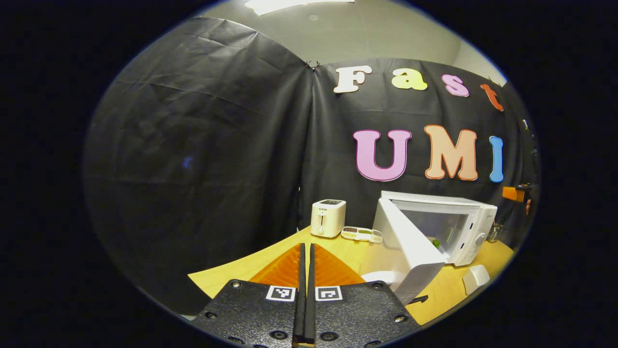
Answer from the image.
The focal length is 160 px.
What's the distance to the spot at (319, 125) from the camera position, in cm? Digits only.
91.6
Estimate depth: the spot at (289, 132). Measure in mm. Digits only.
811
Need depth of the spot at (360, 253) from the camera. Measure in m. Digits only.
0.472
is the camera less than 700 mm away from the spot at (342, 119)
nope
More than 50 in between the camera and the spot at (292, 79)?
nope
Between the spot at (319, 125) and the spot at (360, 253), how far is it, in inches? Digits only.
32.3
